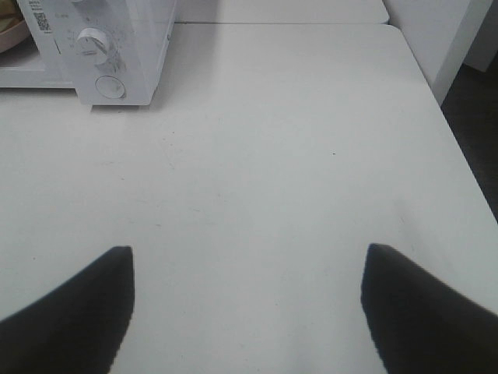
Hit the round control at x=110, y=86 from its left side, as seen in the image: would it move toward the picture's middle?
yes
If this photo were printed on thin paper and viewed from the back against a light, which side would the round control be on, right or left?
right
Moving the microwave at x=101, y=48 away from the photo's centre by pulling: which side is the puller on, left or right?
left
